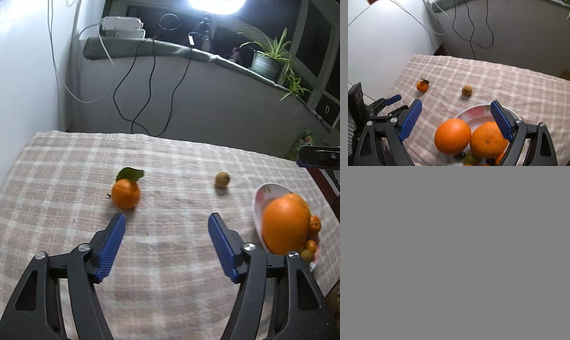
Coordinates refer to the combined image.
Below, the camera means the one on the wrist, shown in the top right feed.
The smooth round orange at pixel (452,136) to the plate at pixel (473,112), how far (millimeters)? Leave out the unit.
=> 84
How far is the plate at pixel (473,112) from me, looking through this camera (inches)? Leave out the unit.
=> 7.8
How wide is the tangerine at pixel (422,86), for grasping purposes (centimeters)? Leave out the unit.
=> 4.0
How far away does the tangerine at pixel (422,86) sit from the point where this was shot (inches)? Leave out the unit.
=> 11.9
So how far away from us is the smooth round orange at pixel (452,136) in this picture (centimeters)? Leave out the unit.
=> 12.7
